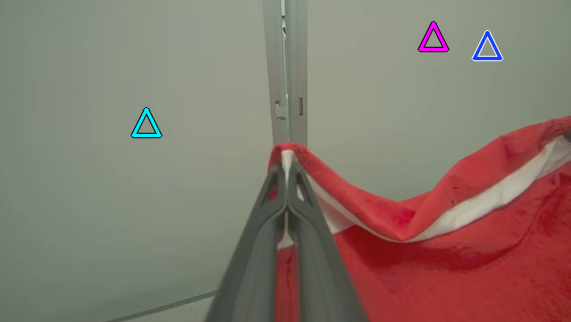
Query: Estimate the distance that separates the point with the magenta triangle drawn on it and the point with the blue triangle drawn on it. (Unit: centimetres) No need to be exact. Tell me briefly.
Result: Best guess: 17 cm.
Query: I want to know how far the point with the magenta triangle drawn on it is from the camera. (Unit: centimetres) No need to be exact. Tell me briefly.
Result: Looks like 50 cm.
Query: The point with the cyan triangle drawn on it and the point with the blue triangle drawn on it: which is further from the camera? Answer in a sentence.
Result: My answer is the point with the blue triangle drawn on it.
